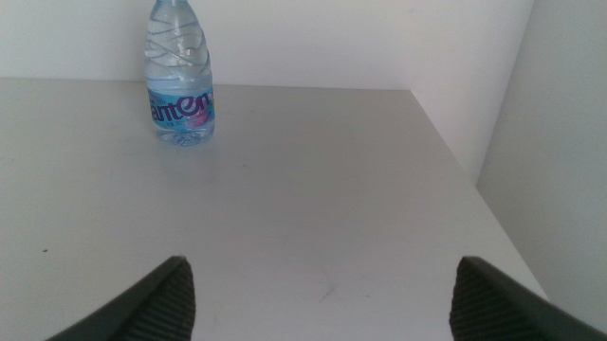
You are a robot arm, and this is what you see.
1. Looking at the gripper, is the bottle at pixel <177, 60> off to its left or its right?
left
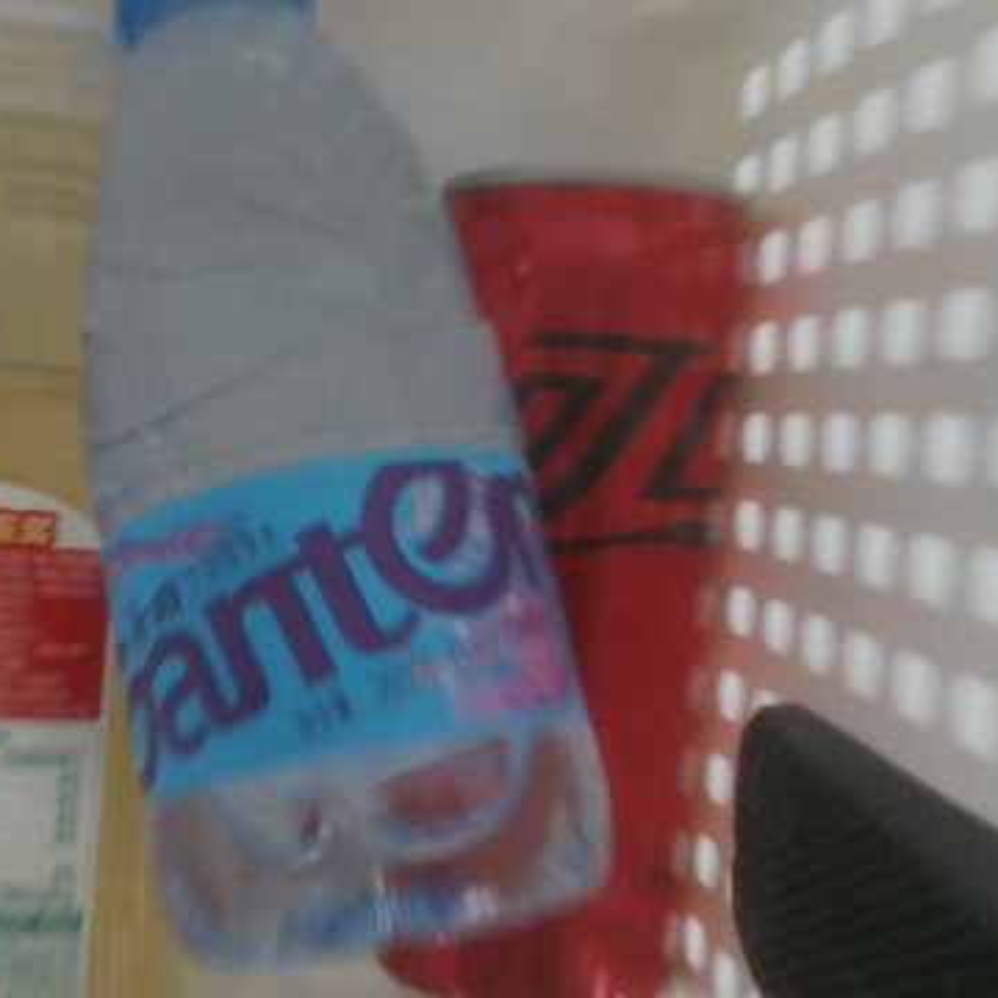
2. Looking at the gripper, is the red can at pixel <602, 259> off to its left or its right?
right
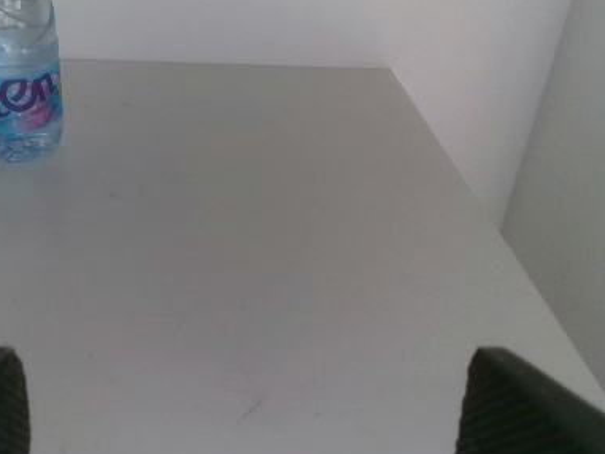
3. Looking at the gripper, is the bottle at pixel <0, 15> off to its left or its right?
left
